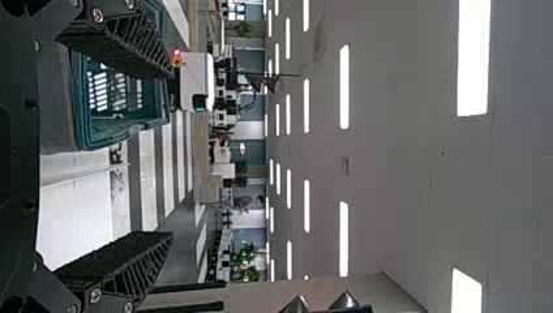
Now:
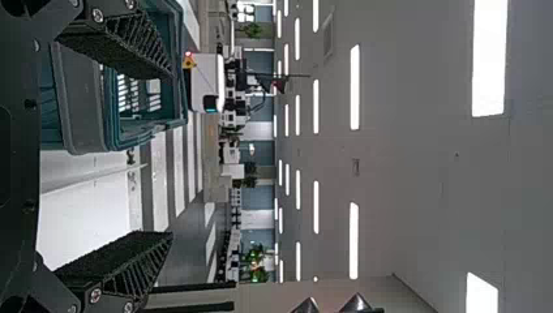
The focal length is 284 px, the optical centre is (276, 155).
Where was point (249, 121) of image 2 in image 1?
[240, 121]
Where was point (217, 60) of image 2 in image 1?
[206, 59]
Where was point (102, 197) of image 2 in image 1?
[82, 197]
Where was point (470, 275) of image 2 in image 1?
[455, 272]
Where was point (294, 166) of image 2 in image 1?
[284, 165]
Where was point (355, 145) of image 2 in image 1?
[345, 144]
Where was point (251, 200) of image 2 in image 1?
[242, 199]
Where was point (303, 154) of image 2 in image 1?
[293, 153]
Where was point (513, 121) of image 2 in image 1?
[495, 122]
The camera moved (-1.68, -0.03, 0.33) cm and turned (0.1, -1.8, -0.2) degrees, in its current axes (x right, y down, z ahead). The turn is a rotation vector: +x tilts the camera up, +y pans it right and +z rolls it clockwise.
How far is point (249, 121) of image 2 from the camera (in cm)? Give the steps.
In image 1: (240, 121)
Lens distortion: small
Corrected for the turn = (240, 121) rotated by (-0.1, 1.8, 0.2) degrees = (249, 122)
Disparity in y = 122 - 121 = 1 px, too small to triangulate
Depth ≈ 1149.7 cm
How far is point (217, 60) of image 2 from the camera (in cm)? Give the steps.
In image 1: (206, 59)
Lens distortion: small
Corrected for the turn = (206, 59) rotated by (-0.1, 1.8, 0.2) degrees = (216, 60)
Disparity in x = 216 - 217 = -1 px, too small to triangulate
Depth ≈ 363.1 cm
